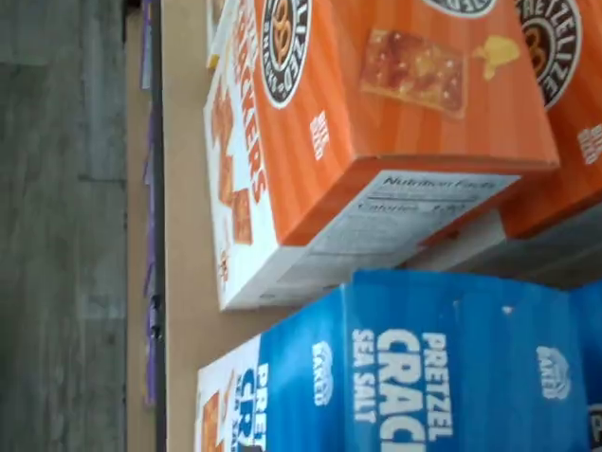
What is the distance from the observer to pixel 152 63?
44.4cm

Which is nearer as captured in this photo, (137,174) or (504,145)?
(504,145)

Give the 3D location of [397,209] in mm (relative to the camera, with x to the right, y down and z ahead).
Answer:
(34, -6, 200)

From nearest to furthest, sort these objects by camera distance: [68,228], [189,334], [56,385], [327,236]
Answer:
[327,236] < [189,334] < [56,385] < [68,228]

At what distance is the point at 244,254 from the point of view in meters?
0.283

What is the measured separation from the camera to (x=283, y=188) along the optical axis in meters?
0.219

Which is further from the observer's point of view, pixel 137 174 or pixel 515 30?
pixel 137 174

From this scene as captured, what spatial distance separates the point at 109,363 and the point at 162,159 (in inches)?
27.35

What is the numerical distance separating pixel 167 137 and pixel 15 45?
3.115ft

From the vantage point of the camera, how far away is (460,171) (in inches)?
6.87

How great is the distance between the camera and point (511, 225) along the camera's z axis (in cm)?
26.2

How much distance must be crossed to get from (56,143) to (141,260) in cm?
29.8

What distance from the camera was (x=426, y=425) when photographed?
12.8 cm

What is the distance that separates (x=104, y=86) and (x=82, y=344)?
20.43 inches

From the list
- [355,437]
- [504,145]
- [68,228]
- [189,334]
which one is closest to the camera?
[355,437]

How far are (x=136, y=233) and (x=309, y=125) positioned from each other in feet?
2.894

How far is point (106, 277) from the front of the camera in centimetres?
103.9

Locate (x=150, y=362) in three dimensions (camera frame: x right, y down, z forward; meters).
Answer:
(-0.202, 0.183, 0.768)

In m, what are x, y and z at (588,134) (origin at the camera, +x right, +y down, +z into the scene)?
(0.111, -0.035, 0.221)

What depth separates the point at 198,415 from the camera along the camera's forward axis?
0.308m

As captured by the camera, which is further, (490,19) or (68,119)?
(68,119)

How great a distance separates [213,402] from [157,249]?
156 mm

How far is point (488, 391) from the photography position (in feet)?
0.446
